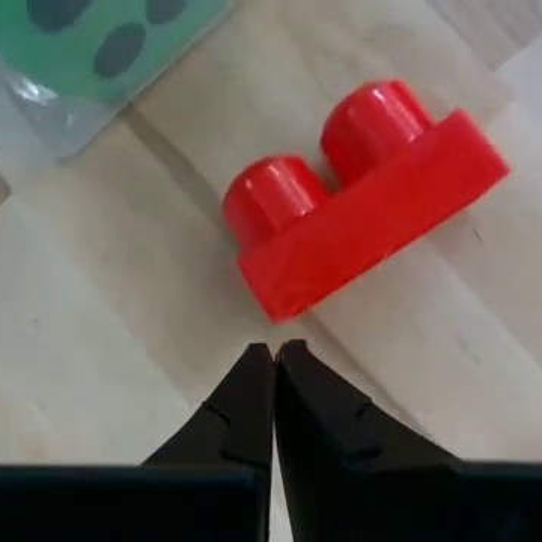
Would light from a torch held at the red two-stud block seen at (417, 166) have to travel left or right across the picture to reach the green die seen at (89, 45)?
Left

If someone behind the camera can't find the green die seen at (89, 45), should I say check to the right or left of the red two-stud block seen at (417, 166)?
Left

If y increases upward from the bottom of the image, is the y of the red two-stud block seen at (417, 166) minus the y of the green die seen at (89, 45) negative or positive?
Negative

